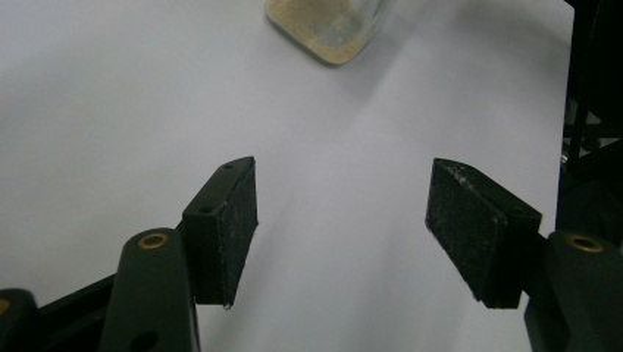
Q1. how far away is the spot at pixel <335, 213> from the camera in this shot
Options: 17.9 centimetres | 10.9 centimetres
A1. 17.9 centimetres

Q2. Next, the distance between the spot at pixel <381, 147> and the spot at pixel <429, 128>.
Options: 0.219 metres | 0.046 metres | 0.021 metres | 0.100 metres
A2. 0.046 metres

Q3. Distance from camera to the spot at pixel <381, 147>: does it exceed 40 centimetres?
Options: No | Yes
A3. No

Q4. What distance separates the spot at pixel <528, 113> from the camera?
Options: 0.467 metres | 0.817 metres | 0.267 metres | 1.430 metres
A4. 0.267 metres

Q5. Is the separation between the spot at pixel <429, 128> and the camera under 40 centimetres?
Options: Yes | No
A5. Yes

